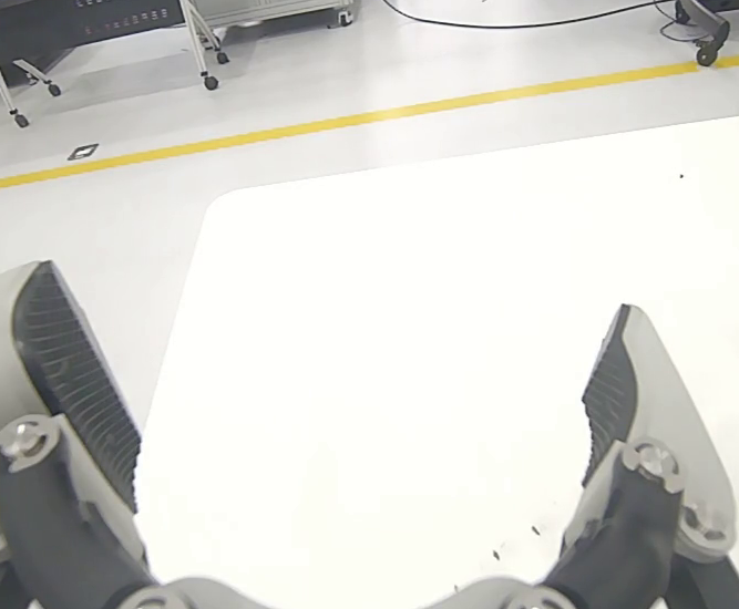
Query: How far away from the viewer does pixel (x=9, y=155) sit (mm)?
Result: I'd estimate 2500 millimeters.
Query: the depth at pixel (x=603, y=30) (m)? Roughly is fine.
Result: That's 2.41 meters.
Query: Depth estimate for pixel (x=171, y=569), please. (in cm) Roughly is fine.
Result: 28 centimeters, roughly.
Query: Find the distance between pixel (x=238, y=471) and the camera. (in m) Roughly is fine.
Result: It's roughly 0.31 meters from the lens.
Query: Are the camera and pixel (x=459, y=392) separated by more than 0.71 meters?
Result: No
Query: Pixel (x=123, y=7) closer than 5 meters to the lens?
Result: Yes
